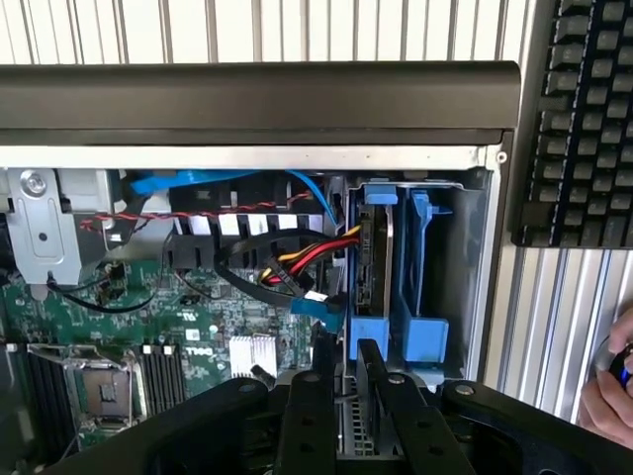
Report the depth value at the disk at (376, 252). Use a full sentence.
The camera is separated from the disk at (376, 252) by 21.3 cm.
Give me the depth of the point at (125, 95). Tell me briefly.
The depth of the point at (125, 95) is 18.0 cm.
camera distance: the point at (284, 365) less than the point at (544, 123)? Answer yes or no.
No.
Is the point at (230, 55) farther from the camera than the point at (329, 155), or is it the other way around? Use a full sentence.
Comparing how far the point at (230, 55) and the point at (329, 155) are from the camera, the farther is the point at (230, 55).
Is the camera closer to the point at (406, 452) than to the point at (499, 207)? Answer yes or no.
Yes.
